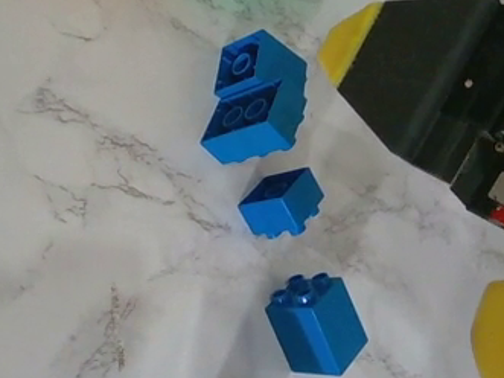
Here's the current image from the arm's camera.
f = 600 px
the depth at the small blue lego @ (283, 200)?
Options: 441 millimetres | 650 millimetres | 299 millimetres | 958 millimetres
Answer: 299 millimetres
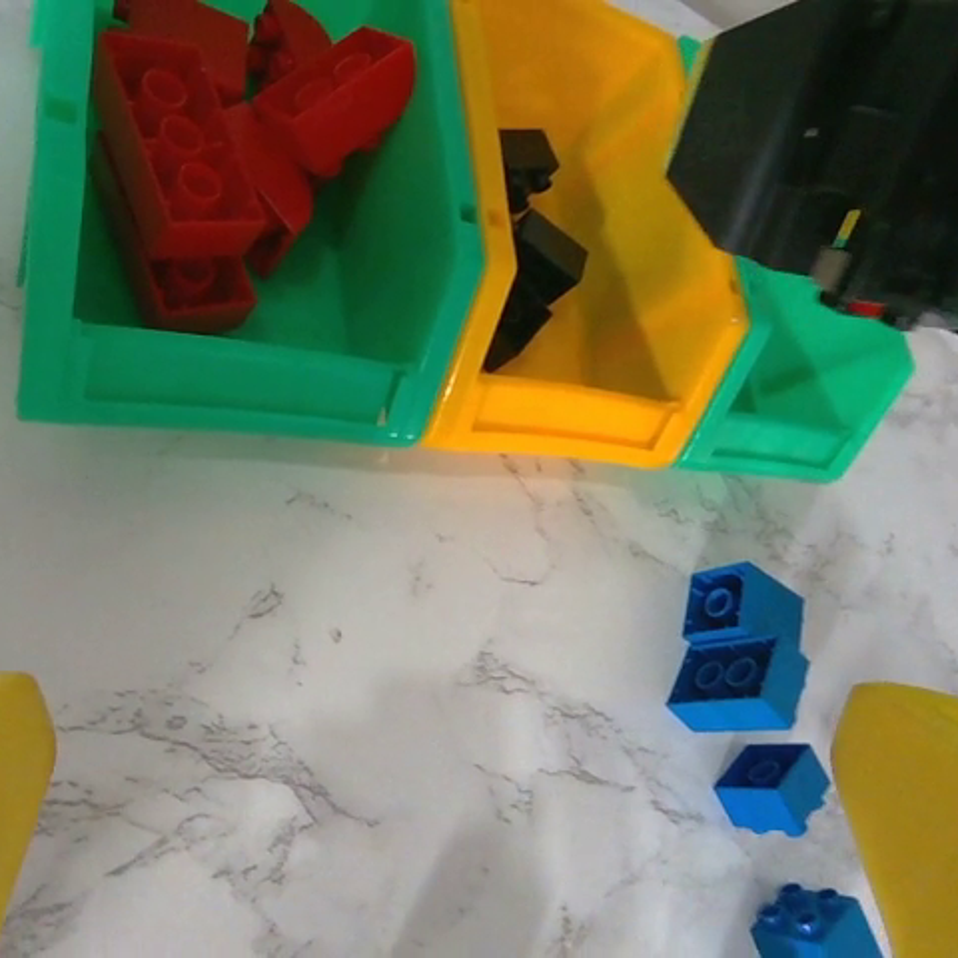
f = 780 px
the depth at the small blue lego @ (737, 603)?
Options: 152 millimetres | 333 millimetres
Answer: 333 millimetres
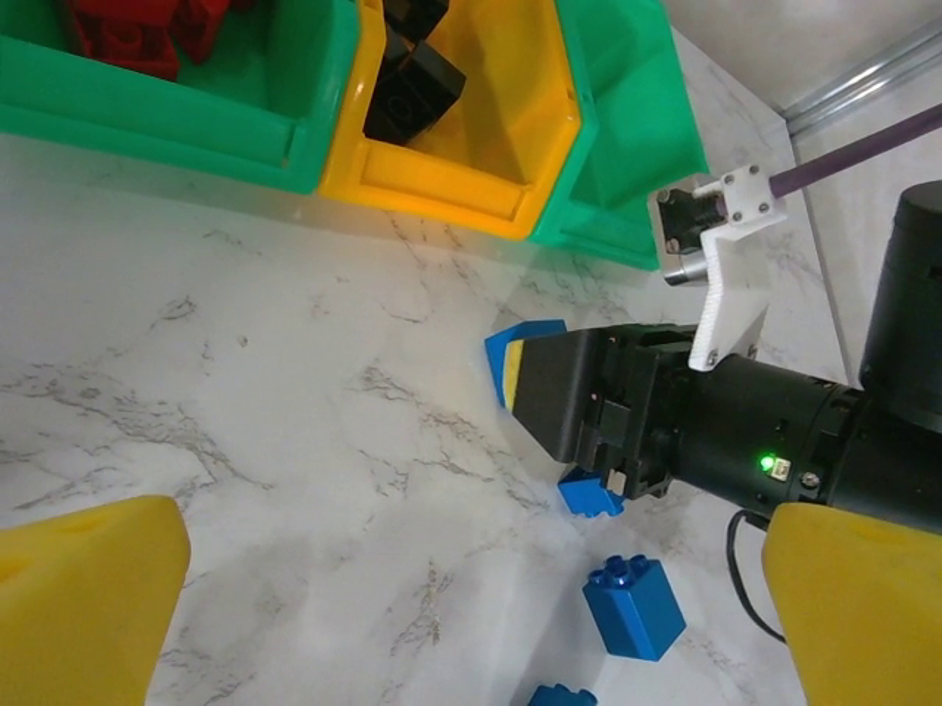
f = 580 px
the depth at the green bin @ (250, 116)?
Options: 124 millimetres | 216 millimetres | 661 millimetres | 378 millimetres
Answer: 216 millimetres
